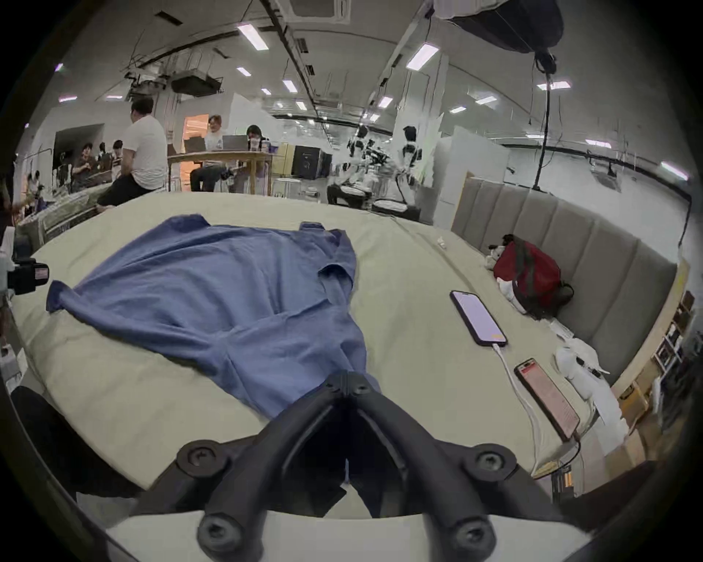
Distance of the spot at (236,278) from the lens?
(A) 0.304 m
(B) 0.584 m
(A)
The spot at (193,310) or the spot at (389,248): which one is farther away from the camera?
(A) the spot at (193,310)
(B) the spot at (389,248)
(B)
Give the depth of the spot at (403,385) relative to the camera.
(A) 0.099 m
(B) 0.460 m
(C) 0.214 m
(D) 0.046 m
(C)
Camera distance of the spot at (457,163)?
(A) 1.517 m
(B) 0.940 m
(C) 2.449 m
(C)
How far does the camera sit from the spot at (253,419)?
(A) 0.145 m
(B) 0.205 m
(A)
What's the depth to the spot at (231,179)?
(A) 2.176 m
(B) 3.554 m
(A)
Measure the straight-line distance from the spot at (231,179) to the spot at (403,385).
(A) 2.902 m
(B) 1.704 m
(A)
